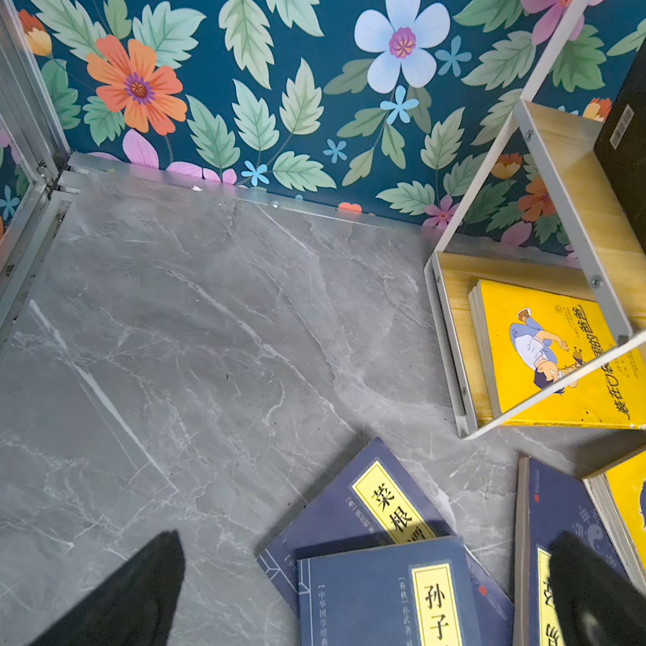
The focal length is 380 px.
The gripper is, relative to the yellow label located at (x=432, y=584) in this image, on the left.
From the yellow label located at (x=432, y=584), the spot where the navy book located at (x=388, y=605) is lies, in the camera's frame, 1.4 in left, 0.3 in down and 0.4 in back.
